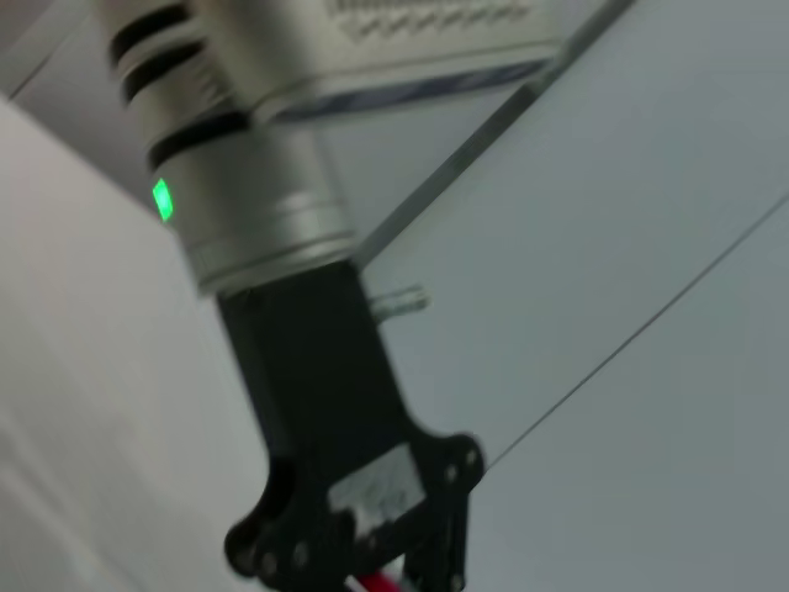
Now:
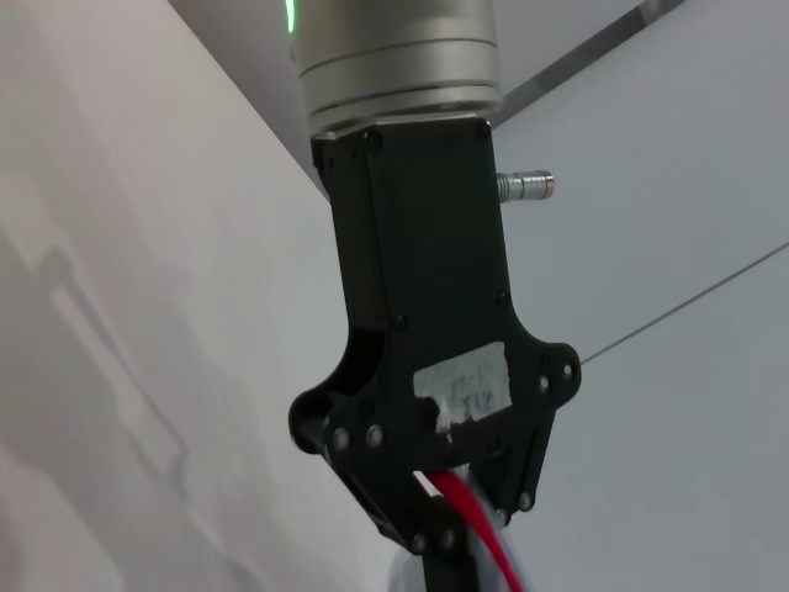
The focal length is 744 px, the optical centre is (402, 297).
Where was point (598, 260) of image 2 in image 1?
[532, 326]
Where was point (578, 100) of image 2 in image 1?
[486, 181]
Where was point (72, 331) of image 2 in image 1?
[22, 510]
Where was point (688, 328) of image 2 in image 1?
[626, 376]
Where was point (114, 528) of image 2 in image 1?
out of view
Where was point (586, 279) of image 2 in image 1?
[525, 346]
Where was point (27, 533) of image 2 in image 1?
out of view
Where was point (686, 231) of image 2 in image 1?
[605, 285]
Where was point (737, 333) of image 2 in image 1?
[671, 372]
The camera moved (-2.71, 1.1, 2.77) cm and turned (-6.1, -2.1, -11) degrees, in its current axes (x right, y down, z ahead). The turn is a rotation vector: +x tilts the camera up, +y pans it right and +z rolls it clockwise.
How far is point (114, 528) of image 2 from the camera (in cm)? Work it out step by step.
In image 1: out of view, so can't triangulate
Estimated depth ≈ 27.9 cm
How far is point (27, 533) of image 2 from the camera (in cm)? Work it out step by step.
In image 1: out of view, so can't triangulate
Estimated depth ≈ 24.6 cm
